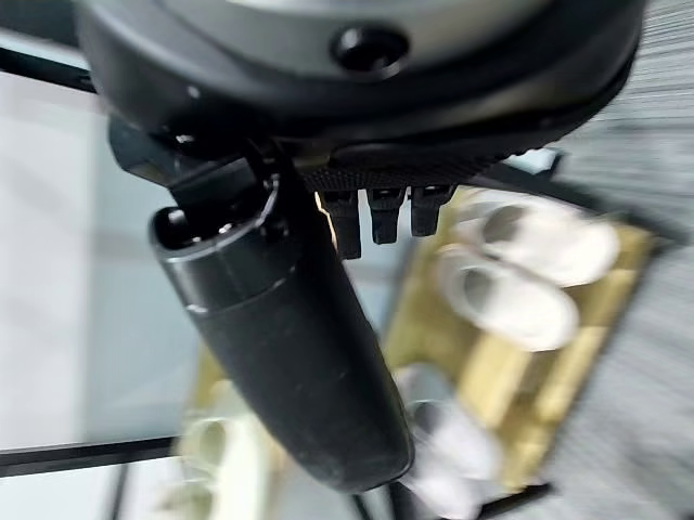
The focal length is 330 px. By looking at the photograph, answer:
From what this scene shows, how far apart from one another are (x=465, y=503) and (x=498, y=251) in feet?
1.189

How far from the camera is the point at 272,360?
6.3cm

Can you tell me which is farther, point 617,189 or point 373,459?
point 617,189

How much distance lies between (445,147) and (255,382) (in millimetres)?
56

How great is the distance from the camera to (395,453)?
0.277 feet

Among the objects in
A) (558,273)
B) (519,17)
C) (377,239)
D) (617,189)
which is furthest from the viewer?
(617,189)

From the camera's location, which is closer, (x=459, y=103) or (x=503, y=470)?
(x=459, y=103)

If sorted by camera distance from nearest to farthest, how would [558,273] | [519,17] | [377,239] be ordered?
[519,17] → [377,239] → [558,273]

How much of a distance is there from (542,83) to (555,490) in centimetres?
83.9

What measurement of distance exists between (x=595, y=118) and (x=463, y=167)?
0.776 m

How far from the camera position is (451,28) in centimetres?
4.0

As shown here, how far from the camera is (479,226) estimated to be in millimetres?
516

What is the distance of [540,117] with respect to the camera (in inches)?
2.02

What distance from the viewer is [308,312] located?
6.1 centimetres

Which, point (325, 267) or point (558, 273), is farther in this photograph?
point (558, 273)

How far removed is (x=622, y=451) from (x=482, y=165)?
0.747m

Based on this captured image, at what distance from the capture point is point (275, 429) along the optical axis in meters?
0.073

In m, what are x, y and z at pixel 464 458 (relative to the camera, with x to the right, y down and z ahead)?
(0.171, 0.269, 0.469)

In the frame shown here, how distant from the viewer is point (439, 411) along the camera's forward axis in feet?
1.716

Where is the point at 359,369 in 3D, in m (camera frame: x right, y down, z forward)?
(0.003, 0.021, 0.069)

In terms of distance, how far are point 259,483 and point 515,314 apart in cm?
36.9

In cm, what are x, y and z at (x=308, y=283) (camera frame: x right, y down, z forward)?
(-0.7, 0.2, 5.9)

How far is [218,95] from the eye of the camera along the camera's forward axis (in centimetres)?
4.4
